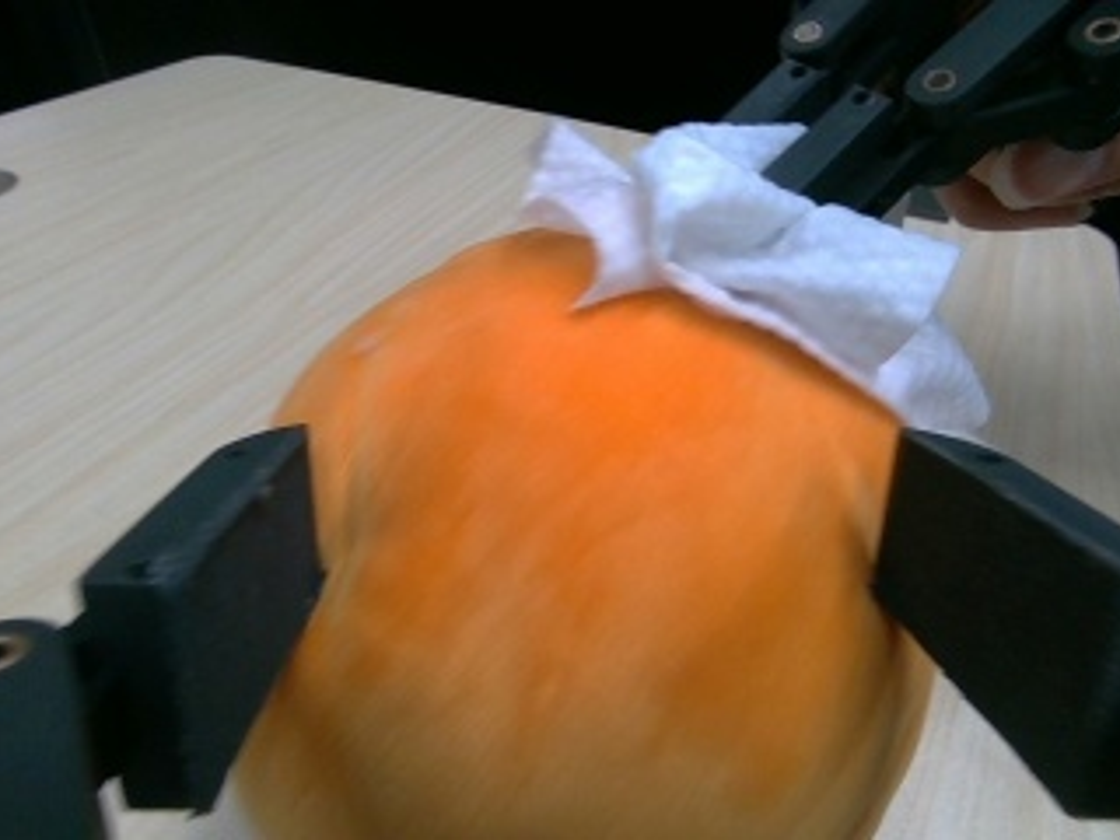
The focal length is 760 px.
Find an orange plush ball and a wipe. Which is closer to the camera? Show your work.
Orange plush ball: at (607, 659), depth ≈ 7.8 cm
Wipe: at (792, 264), depth ≈ 11.1 cm
Compare the depths: 7.8 < 11.1
Closer to the camera: orange plush ball
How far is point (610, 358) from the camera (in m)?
0.100
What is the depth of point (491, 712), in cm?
7.7
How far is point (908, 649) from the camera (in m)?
0.094
